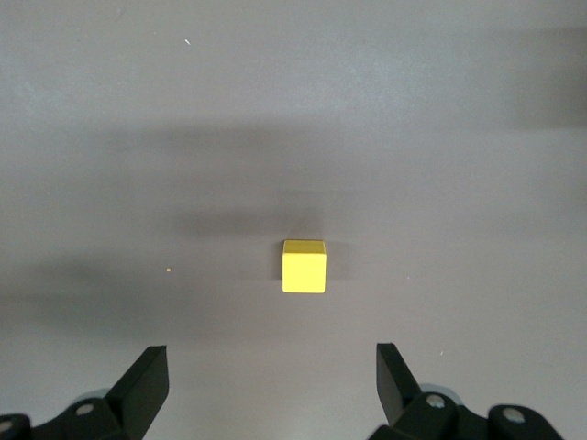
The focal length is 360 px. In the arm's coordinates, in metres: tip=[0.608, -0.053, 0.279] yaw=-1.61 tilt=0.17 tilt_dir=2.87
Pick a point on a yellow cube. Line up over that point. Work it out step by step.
Yellow cube: at (304, 256)
Where the gripper would land: (293, 205)
Error right in the image ≈ 0.014 m
Error up in the image ≈ -0.048 m
Image right, in the arm's axes = (cos(yaw), sin(yaw)) = (cos(-1.61), sin(-1.61)) = (-0.039, -0.999)
Image up, in the arm's axes = (-sin(yaw), cos(yaw)) = (0.999, -0.039)
Move = error right * image right + error up * image up = 0.014 * (-0.039, -0.999) + (-0.048) * (0.999, -0.039) = (-0.048, -0.012) m
New position = tip + move = (0.608, -0.053) + (-0.048, -0.012) = (0.560, -0.065) m
Distance to move = sqrt((-0.048)^2 + (-0.012)^2) = 0.049 m
Lined up before the move (within 0.02 m)? 0.049 >= 0.02, so no
